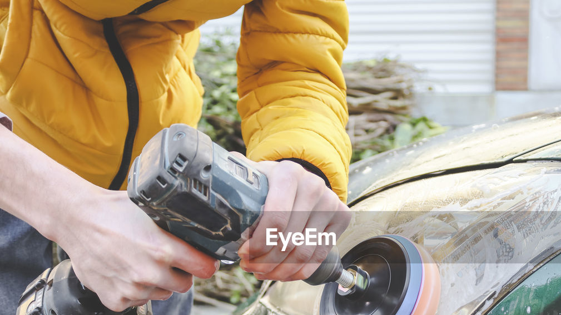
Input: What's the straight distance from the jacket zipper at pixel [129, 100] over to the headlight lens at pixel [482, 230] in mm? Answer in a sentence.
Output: The estimated distance from the headlight lens at pixel [482, 230] to the jacket zipper at pixel [129, 100] is 475 millimetres.
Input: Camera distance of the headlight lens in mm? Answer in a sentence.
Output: Relative to the camera, the headlight lens sits at a depth of 1120 millimetres.
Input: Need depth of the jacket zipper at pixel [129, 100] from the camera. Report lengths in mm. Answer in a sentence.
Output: The jacket zipper at pixel [129, 100] is at a depth of 1214 millimetres.
